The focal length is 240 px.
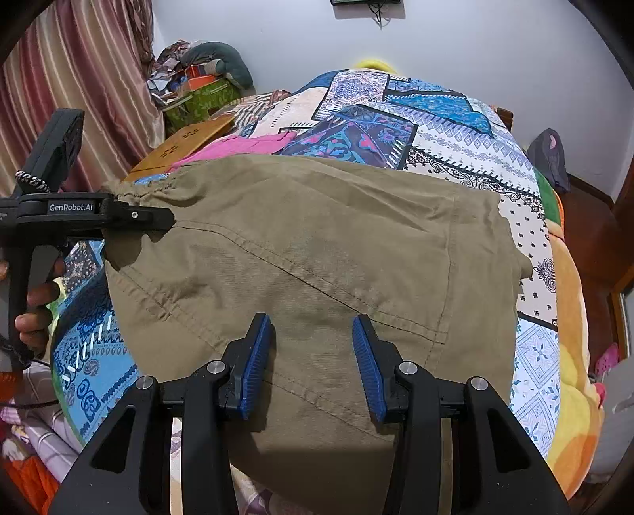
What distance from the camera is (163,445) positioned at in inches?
1.87

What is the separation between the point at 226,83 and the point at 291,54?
1.719 feet

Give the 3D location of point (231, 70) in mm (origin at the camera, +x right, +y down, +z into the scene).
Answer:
(-556, -1367, 1277)

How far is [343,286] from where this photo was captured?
0.136 meters

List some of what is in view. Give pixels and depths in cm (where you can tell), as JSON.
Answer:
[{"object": "striped pink curtain", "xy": [79, 71]}, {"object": "wooden board", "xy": [186, 145], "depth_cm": 72.6}, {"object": "olive-khaki cotton pants", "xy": [317, 254], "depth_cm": 14.7}, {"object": "bed", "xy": [527, 222]}]

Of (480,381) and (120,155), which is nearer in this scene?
(480,381)

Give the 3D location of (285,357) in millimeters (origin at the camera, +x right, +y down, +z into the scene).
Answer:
(-12, 46, 112)

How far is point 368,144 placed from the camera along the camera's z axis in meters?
0.322

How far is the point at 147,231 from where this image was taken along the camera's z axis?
0.169 metres

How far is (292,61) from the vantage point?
1.238 meters

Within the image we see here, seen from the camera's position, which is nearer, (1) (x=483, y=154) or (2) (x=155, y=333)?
(2) (x=155, y=333)

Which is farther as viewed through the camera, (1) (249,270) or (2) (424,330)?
(1) (249,270)

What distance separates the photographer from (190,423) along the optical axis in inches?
1.94

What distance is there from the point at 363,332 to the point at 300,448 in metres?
0.059

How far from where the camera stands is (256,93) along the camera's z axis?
151.6 centimetres

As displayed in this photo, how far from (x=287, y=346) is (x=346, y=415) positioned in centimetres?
4.5

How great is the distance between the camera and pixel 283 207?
16.9cm

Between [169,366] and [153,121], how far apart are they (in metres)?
1.978
